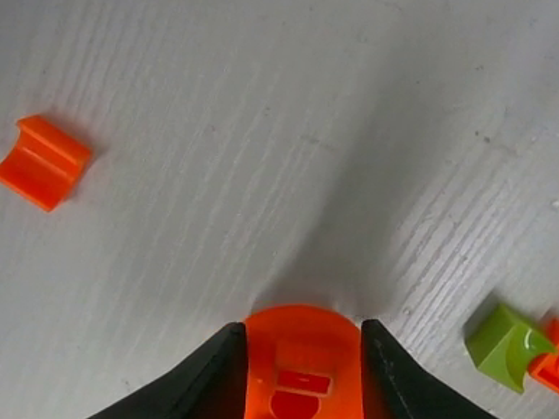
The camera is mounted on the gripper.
The surface at (x=217, y=302) and the surface at (x=370, y=35) are 0.08m apart.
Between the surface at (x=217, y=302) and the surface at (x=158, y=392), the lens is nearest to the surface at (x=158, y=392).
The real-world distance between the surface at (x=124, y=247) and the surface at (x=127, y=135) is approximately 0.03m.
Measured from the camera, the surface at (x=124, y=247) is 0.15m away.
The real-world distance between the surface at (x=309, y=240) and the surface at (x=158, y=392) is approximately 0.06m.
In this image, the depth of the surface at (x=501, y=74) is roughly 0.13m.
